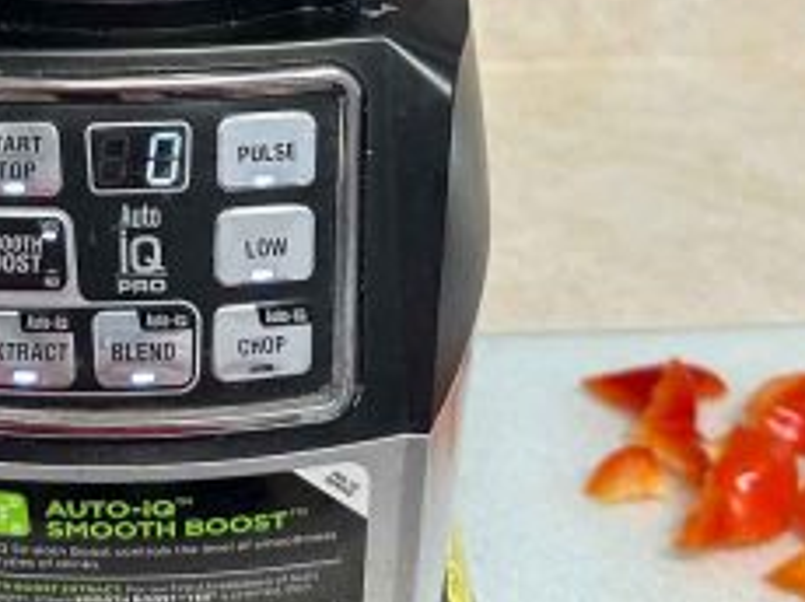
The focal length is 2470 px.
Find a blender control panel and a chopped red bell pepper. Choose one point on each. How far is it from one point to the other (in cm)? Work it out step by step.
Blender control panel: pixel (138, 250), depth ≈ 56.0 cm
Chopped red bell pepper: pixel (645, 379), depth ≈ 81.8 cm
Difference in the image plane ≈ 17.8 cm
Depth difference = 81.8 - 56.0 = 25.8 cm
Straight-line distance = sqrt(difference in the image plane^2 + depth difference^2) = sqrt(17.8^2 + 25.8^2) = 31.3 cm
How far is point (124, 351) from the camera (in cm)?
56.5
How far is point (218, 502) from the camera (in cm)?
57.9
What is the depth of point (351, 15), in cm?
56.7
